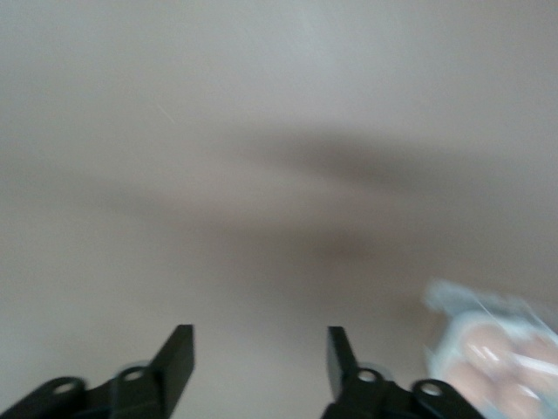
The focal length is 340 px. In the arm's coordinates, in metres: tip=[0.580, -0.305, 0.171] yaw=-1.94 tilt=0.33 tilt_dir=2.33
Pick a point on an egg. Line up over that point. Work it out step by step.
Egg: pixel (486, 346)
Spot straight below the gripper: (296, 210)
Gap right in the image: about 0.179 m
Gap up in the image: about -0.114 m
Image right, in the arm's axes = (cos(yaw), sin(yaw)) = (cos(-1.94), sin(-1.94)) = (-0.361, -0.933)
Image up, in the arm's axes = (-sin(yaw), cos(yaw)) = (0.933, -0.361)
Move = gap right * image right + gap up * image up = 0.179 * (-0.361, -0.933) + (-0.114) * (0.933, -0.361) = (-0.171, -0.126) m
Target = tip + move = (0.580, -0.305) + (-0.171, -0.126) = (0.409, -0.431) m
Length of the move = sqrt((-0.171)^2 + (-0.126)^2) = 0.212 m
Lined up to begin with (within 0.02 m)? 0.212 >= 0.02, so no
